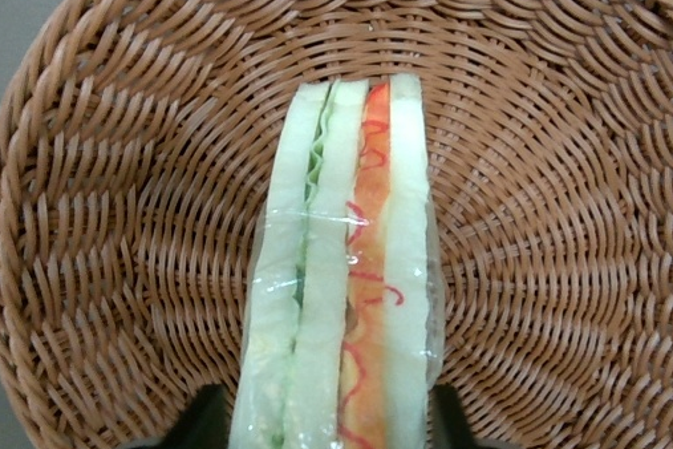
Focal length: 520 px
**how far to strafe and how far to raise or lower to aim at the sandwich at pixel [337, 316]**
3 millimeters to the right; 37 millimeters up

